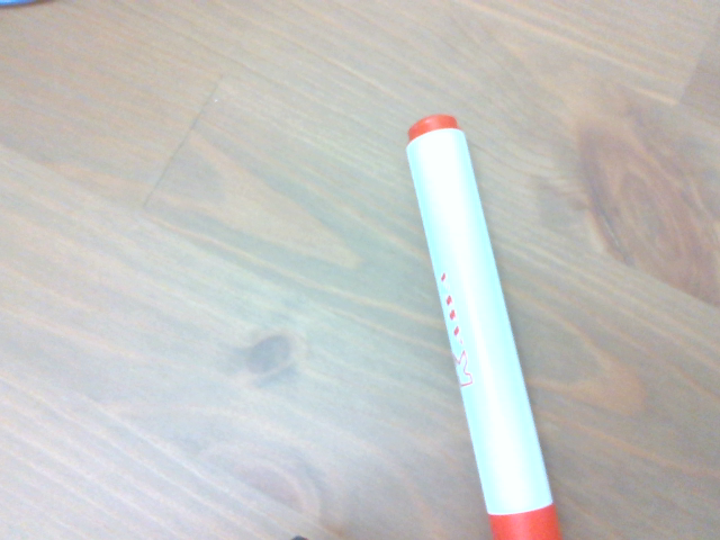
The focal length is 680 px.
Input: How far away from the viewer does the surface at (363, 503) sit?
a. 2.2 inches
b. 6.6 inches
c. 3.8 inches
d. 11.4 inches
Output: b
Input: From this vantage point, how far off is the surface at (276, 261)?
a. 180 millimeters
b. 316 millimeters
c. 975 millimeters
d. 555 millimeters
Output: a
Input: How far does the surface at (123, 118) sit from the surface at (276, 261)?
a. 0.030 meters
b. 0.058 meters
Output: b
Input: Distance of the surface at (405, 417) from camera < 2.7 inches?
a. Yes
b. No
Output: b
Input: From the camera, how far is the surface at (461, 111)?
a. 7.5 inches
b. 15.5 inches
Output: a
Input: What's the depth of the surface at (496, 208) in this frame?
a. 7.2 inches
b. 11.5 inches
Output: a
